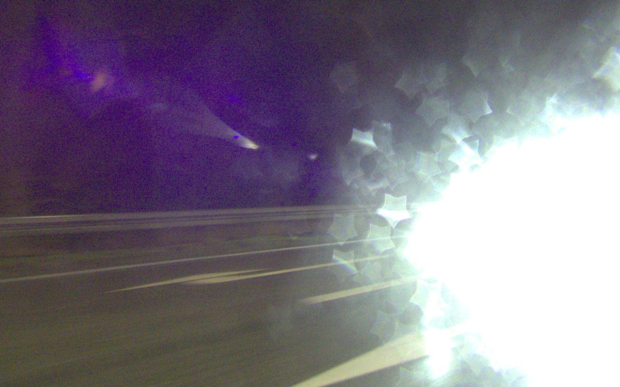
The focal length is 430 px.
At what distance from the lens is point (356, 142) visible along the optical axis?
18686 mm

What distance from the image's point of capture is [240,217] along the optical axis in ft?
29.8

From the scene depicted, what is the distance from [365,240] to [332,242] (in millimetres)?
1045

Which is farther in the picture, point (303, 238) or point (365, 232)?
point (365, 232)

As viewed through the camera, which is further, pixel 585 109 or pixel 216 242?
pixel 585 109

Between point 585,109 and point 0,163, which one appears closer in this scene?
point 0,163

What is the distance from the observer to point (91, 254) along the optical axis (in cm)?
742

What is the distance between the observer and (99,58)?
10332 millimetres

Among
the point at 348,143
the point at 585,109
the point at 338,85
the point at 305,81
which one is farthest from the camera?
the point at 585,109

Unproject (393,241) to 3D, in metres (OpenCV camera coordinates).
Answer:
(2.00, 1.11, 10.23)

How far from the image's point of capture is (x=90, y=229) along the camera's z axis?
24.6 feet

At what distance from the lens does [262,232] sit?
10.8 m

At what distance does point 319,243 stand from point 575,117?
138 ft

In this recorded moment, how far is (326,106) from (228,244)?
8.35 metres

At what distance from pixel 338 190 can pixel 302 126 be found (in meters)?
3.03

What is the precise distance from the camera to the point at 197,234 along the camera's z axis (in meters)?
10.2

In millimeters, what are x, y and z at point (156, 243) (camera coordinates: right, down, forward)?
(-3107, 966, 9157)

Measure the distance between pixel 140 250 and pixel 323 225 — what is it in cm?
521

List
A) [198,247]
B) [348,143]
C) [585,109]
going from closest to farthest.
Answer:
[198,247] → [348,143] → [585,109]

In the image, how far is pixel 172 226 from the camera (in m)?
8.29

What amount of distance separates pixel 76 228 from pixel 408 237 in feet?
24.1

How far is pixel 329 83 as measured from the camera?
1748cm

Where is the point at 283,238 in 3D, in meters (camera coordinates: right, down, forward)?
(-0.56, 0.94, 9.55)
